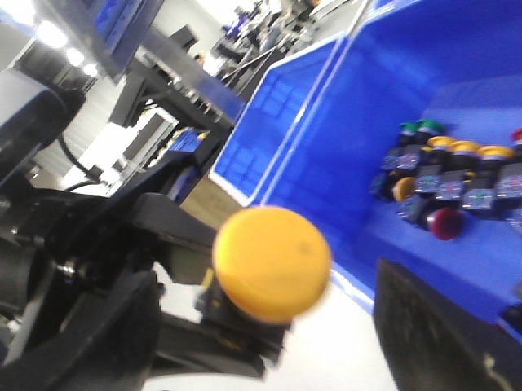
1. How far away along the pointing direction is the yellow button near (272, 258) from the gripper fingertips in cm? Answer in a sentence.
Depth-wise, along the approach, the yellow button near (272, 258) lies in front of the fingers by 1.0 cm.
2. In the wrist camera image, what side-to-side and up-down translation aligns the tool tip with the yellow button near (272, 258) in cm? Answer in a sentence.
Centering the claw on the yellow button near (272, 258) means moving it 0.1 cm right and 0.6 cm up.
